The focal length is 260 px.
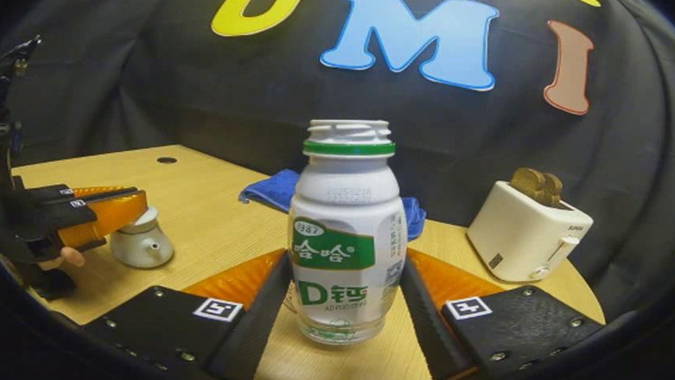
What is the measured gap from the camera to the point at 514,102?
0.407m

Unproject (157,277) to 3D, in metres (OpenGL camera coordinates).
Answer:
(-0.187, -0.107, -0.211)

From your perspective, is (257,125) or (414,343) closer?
(414,343)

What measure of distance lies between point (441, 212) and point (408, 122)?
221 mm

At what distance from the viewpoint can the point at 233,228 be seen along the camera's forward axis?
0.356 m

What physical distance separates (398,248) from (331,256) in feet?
0.110

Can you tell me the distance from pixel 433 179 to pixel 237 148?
1.588 ft

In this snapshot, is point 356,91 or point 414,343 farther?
point 356,91

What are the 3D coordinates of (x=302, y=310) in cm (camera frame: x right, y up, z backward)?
(-2.0, -7.9, -13.6)

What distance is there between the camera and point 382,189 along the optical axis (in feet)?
0.369

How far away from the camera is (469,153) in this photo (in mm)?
471

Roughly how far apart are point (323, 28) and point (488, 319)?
62.8 cm

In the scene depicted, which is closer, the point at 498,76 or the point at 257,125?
the point at 498,76

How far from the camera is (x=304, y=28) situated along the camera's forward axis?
495 mm

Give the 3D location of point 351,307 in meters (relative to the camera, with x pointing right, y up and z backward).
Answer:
(0.007, -0.069, -0.123)

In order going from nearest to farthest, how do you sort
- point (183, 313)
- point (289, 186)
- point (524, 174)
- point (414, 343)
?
point (183, 313), point (414, 343), point (524, 174), point (289, 186)

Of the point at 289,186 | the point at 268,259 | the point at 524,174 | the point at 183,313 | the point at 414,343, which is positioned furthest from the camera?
the point at 289,186

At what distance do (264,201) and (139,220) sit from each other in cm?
26.6

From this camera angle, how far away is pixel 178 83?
23.77 inches

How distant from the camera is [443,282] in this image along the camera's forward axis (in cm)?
10.6

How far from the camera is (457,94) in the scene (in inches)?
17.46

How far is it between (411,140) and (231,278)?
0.468 meters

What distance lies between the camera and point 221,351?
0.189 feet
